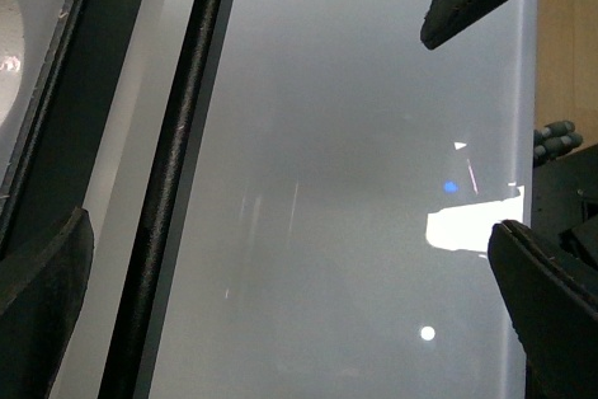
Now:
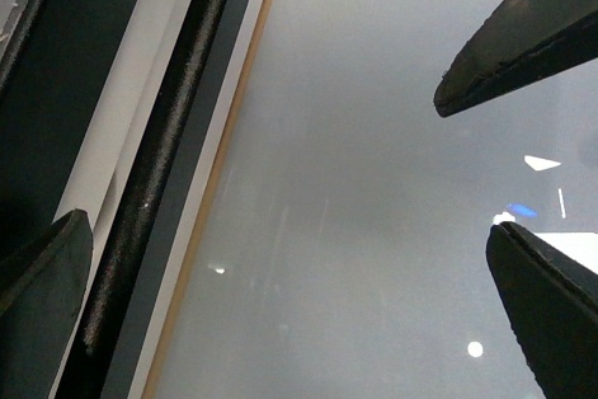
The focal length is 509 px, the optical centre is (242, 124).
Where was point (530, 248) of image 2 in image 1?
on the gripper
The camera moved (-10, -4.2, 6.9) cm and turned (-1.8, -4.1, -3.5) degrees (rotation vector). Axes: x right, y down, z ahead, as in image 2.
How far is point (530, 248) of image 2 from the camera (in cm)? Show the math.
Same point in image 1: it moves with the camera, so can't triangulate
Depth: about 8.8 cm
